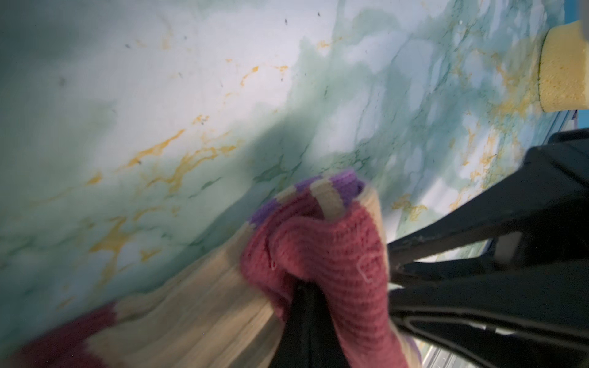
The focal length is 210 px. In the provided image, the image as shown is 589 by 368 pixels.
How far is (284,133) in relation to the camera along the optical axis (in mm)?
90

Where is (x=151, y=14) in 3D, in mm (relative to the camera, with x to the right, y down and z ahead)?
(-48, -45, 63)

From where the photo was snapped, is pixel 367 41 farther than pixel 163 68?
Yes

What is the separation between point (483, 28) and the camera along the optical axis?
0.173 metres

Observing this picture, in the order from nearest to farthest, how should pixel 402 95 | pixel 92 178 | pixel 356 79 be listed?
pixel 92 178, pixel 356 79, pixel 402 95

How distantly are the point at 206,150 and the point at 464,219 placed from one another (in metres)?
0.102

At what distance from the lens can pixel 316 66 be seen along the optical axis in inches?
3.72

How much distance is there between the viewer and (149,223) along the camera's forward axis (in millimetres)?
68

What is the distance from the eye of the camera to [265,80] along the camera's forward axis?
0.083 meters

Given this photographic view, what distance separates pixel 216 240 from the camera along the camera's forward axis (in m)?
0.079

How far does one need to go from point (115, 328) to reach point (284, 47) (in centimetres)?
10.7

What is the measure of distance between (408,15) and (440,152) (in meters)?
0.090

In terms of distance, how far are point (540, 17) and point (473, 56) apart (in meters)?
0.183

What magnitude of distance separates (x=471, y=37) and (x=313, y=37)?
0.504 feet

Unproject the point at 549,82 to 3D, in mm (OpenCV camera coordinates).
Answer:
(297, -100, 250)

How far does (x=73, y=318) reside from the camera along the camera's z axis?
0.200ft

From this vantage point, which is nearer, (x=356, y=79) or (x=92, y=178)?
(x=92, y=178)

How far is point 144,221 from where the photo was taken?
6.7cm

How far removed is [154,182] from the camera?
0.068m

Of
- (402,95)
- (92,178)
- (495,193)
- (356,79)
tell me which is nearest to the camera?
(92,178)

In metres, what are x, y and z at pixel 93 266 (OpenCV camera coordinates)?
(-0.064, 0.027, 0.062)

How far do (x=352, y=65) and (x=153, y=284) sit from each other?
120mm

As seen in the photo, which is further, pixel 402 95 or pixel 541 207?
pixel 402 95
